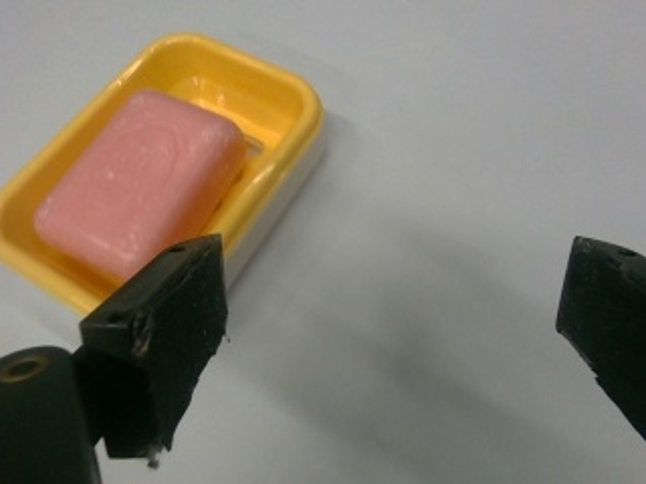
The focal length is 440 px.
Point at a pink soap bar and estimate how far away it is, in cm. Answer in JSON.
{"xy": [134, 200], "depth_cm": 16.3}
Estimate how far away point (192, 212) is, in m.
0.169
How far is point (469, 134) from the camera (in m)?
0.227
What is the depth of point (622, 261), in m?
0.080
